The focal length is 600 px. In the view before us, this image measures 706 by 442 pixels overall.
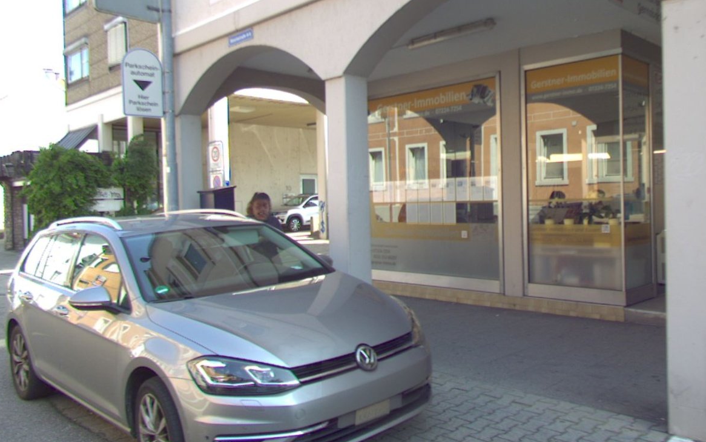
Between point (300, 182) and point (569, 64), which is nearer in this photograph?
point (569, 64)

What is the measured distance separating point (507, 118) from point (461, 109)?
1.34 meters

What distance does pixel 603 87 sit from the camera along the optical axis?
22.4ft

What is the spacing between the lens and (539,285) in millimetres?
7537

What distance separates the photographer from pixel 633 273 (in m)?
6.78

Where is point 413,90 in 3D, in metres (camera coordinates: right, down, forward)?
(0.92, -1.93, 9.09)

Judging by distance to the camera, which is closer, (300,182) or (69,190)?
(69,190)

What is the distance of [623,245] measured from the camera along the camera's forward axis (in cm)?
679

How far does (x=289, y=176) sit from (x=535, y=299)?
20.5m

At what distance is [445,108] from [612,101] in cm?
249

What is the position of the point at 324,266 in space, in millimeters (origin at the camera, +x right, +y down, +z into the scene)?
(-203, 335, 4695)

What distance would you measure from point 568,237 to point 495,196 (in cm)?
117

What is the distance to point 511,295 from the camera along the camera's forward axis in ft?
25.8

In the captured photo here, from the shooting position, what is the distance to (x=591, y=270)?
7219 mm

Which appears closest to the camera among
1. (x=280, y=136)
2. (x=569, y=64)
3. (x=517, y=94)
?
(x=569, y=64)

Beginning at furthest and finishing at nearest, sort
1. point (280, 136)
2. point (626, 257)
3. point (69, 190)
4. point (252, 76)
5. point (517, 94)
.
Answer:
point (280, 136) → point (69, 190) → point (252, 76) → point (517, 94) → point (626, 257)

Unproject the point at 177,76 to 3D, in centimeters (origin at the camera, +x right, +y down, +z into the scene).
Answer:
(-225, -182, 808)

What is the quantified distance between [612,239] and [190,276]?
4716mm

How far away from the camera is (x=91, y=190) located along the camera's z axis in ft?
71.8

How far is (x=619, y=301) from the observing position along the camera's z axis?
266 inches

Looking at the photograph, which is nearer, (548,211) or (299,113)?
(548,211)

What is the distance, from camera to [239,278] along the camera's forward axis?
5448 mm

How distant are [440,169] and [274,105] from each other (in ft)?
35.6
